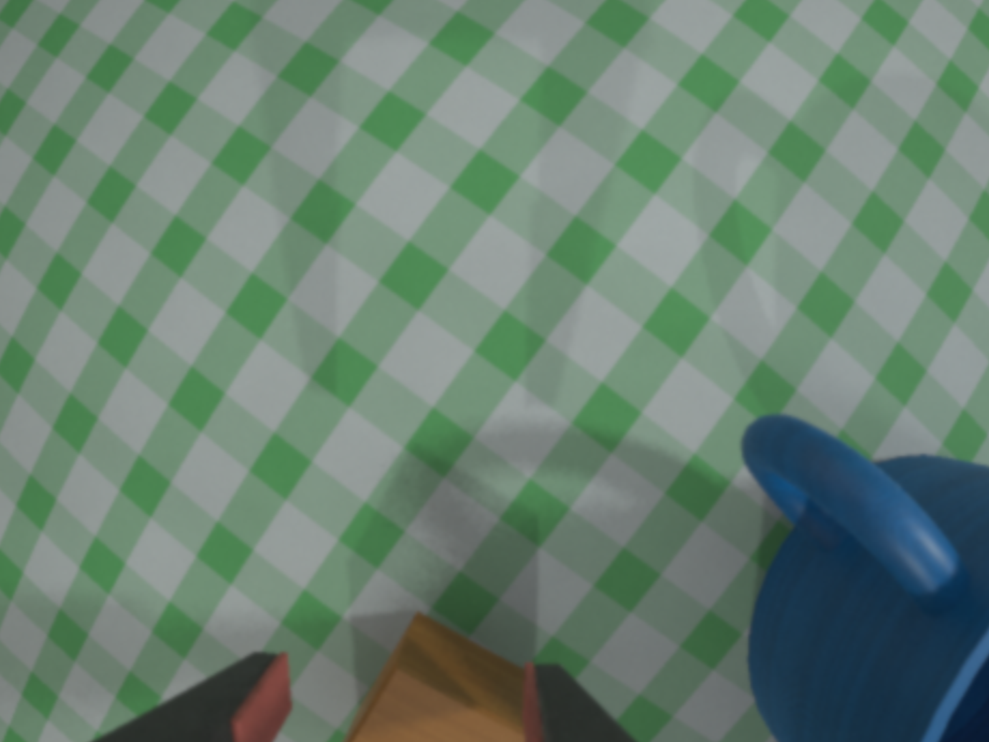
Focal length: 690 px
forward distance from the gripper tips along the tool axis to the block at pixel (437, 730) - 0.010 metres
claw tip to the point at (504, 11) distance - 0.148 metres
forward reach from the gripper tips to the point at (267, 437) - 0.044 metres
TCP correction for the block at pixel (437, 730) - right 0.005 metres and down 0.014 metres
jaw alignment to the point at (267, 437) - left 0.036 metres and up 0.039 metres
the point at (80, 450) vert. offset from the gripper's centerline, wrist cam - up 0.036 metres
